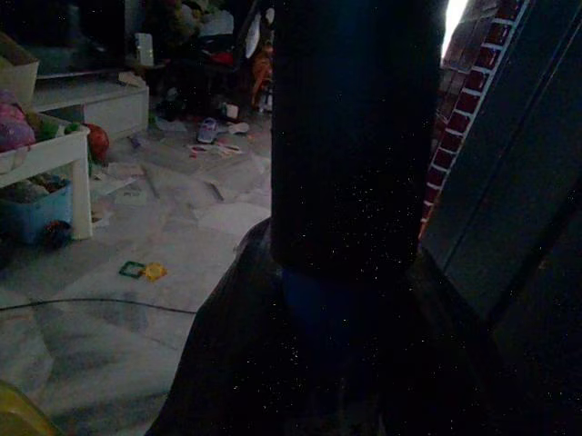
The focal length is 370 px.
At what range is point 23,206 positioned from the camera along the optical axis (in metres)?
1.11

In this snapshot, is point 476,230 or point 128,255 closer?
point 476,230

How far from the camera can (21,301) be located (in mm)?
1011

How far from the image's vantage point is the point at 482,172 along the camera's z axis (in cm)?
36.4

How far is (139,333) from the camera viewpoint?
998 millimetres

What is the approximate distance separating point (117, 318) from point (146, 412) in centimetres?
29.8

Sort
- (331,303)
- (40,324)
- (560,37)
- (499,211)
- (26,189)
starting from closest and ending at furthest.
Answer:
(331,303)
(560,37)
(499,211)
(40,324)
(26,189)

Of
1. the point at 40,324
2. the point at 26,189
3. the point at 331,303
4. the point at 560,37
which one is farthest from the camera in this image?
the point at 26,189

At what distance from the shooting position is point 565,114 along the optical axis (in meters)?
0.32

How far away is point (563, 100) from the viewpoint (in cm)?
31.4

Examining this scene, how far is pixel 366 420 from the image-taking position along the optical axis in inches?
2.51

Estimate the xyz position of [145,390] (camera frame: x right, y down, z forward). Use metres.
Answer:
(-0.342, 0.417, 0.870)

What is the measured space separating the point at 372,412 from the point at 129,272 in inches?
49.50

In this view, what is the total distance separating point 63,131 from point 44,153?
9.4 centimetres

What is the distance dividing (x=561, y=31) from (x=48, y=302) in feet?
3.98

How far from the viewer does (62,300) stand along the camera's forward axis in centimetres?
104.2

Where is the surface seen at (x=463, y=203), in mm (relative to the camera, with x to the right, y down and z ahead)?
(181, -11, 385)

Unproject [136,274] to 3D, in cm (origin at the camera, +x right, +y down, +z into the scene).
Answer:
(-49.5, 19.6, 118.6)

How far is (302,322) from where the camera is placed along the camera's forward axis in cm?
6.3

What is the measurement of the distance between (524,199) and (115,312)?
1.04m

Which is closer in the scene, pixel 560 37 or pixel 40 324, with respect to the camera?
pixel 560 37

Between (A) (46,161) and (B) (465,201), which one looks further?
(A) (46,161)

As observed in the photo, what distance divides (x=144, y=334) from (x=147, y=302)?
0.387 ft
